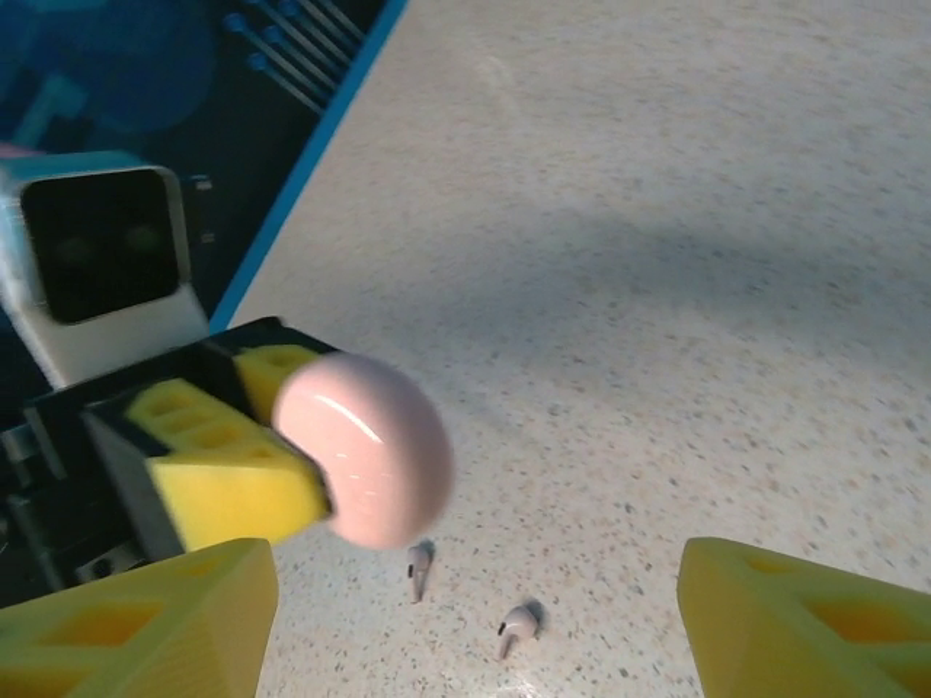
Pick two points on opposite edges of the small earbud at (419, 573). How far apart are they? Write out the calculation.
Physical size ≈ 3.2 cm
Edge pixels: (419, 546), (419, 601)
Size in the image = 601 - 546 = 55 px
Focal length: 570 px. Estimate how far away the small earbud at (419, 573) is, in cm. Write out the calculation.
Depth = focal length · physical size / size in the image = 570 · 3.2 / 55 = 33.2 cm
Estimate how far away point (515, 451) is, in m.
0.342
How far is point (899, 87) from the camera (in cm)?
27.8
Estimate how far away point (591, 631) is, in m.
0.275
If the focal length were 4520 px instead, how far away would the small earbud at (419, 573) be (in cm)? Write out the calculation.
Depth = focal length · physical size / size in the image = 4520 · 3.2 / 55 = 263.0 cm
